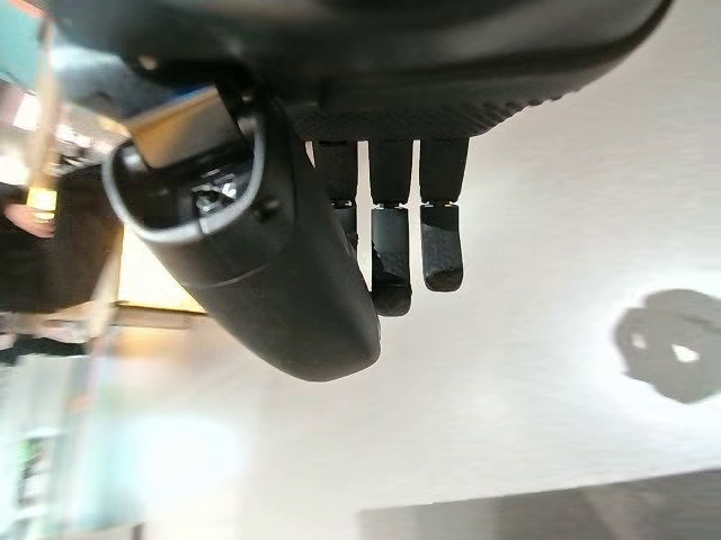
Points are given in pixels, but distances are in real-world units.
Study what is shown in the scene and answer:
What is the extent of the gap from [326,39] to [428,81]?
17 mm

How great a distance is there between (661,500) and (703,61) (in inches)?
8.81

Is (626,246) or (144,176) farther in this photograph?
(626,246)

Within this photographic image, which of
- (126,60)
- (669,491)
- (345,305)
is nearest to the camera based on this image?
(126,60)

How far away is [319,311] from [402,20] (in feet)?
0.15

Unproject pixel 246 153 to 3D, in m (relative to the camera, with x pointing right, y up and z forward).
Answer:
(-0.016, 0.018, 0.049)

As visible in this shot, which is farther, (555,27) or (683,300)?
(683,300)

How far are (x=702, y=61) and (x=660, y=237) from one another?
9.9cm

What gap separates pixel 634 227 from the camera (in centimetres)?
18.9

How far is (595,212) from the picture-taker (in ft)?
0.67

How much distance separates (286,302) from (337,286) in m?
0.01

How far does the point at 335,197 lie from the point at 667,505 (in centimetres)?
20.2

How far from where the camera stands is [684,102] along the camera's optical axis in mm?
184

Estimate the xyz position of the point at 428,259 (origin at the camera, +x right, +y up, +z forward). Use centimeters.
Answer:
(2.8, 0.8, 14.1)

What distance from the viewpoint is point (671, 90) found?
189mm

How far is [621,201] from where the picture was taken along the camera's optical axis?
0.20m

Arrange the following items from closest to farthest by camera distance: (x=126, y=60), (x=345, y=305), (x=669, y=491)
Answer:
1. (x=126, y=60)
2. (x=345, y=305)
3. (x=669, y=491)

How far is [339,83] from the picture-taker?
0.05 meters

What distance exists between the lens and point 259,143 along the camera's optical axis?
4.9 centimetres

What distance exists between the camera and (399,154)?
0.13m

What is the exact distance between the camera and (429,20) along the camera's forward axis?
4.6 cm

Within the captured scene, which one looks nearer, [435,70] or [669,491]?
[435,70]

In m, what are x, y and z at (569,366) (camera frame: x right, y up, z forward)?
(0.119, -0.050, 0.196)
